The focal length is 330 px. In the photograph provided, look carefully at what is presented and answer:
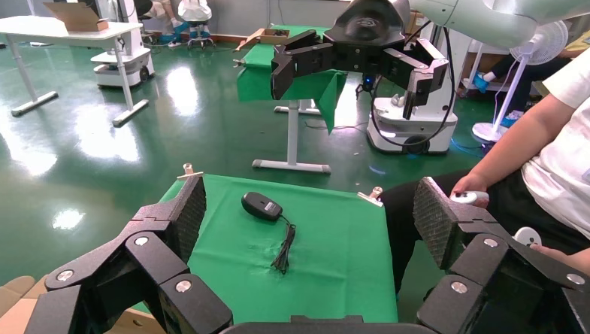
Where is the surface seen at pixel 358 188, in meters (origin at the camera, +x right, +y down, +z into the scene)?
(0.422, 0.145, 2.205)

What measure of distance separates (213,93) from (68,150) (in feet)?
4.943

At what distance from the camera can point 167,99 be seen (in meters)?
3.309

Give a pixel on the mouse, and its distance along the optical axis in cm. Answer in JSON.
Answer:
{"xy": [263, 205], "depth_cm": 79.6}

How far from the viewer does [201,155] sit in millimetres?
2464

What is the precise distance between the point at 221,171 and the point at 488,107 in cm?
291.9

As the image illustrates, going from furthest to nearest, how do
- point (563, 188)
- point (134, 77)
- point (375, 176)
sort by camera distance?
point (134, 77), point (375, 176), point (563, 188)

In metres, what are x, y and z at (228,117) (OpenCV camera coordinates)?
(-0.614, -0.455, 3.026)

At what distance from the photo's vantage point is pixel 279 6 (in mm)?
4847

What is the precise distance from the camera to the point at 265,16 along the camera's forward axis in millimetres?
4975

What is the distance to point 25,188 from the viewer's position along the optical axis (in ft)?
6.676

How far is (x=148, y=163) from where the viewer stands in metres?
2.340

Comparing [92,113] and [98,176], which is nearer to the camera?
[98,176]

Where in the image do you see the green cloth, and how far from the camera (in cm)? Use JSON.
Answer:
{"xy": [331, 272], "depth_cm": 68.0}

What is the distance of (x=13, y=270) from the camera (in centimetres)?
153.9

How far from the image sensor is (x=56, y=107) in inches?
119.50

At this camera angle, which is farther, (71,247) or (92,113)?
(92,113)

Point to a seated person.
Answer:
(564, 136)

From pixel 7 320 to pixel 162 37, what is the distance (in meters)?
5.449

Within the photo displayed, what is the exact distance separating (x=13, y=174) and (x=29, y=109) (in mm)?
1135
